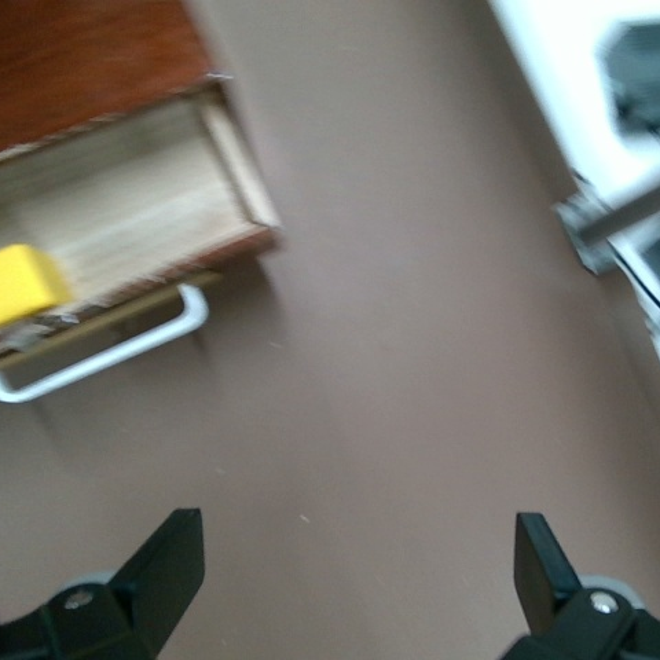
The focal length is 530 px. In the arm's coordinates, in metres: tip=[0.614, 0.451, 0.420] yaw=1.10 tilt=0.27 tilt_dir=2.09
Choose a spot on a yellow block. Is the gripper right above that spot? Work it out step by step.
Yellow block: pixel (15, 282)
Going straight down, the gripper lands at: (329, 429)
Gap right in the picture ≈ -0.235 m
Gap up in the picture ≈ 0.124 m
Picture right, in the arm's axes = (cos(yaw), sin(yaw)) = (cos(1.10), sin(1.10)) = (0.454, 0.891)
Picture up, in the arm's axes = (-sin(yaw), cos(yaw)) = (-0.891, 0.454)
Move = gap right × picture right + gap up × picture up = -0.235 × (0.454, 0.891) + 0.124 × (-0.891, 0.454) = (-0.217, -0.153) m
Target = tip + move = (0.614, 0.451) + (-0.217, -0.153) = (0.397, 0.298) m
Distance to move = √((-0.217)² + (-0.153)²) = 0.266 m
Lined up (within 0.02 m)? 0.266 ≥ 0.02, so no
